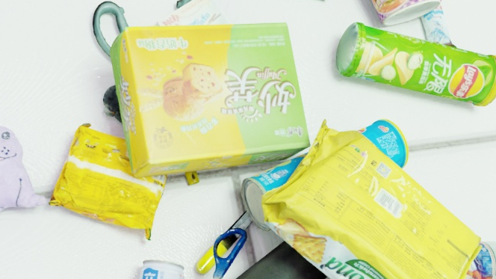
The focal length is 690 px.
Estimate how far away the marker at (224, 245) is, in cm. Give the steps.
Edge pixels: (250, 215), (198, 273)
Real size across the line of sight ~ 9.6 cm
Size in the image = sqrt((250 - 198)**2 + (273 - 215)**2) = 78 px
Distance from the camera = focal length * real size / size in the image = 690 * 9.6 / 78 = 84.9 cm
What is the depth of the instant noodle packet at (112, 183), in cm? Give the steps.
Edge pixels: (64, 162), (161, 197)
Real size across the line of sight ~ 12.3 cm
Size in the image = sqrt((161 - 64)**2 + (197 - 162)**2) = 103 px
Distance from the camera = focal length * real size / size in the image = 690 * 12.3 / 103 = 82.4 cm
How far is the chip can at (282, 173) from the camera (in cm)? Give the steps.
Edge pixels: (243, 208), (403, 134)
Real size across the line of sight ~ 21.9 cm
Size in the image = sqrt((403 - 243)**2 + (208 - 134)**2) = 176 px
Distance from the camera = focal length * real size / size in the image = 690 * 21.9 / 176 = 85.9 cm
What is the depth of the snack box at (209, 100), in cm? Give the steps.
Edge pixels: (117, 98), (302, 98)
Real size across the line of sight ~ 21.7 cm
Size in the image = 302 - 117 = 185 px
Distance from the camera = focal length * real size / size in the image = 690 * 21.7 / 185 = 80.9 cm
